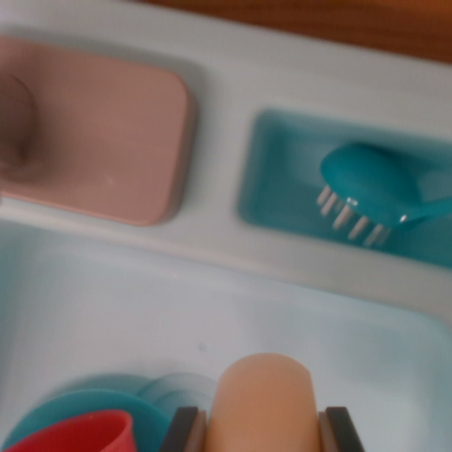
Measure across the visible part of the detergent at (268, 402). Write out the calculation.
Actual size ≈ 2.5 cm
Endpoints: (214, 402), (314, 402)
Size in the image = 314 − 214 = 100 px
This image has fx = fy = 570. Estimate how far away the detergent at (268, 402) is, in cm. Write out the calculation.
Depth = focal length × actual size / size in the image = 570 × 2.5 / 100 = 14.2 cm
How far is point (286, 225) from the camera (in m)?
0.215
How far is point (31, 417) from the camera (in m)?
0.256
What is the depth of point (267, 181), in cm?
22.4
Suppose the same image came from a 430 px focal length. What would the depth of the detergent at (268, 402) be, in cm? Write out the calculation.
Depth = focal length × actual size / size in the image = 430 × 2.5 / 100 = 10.8 cm
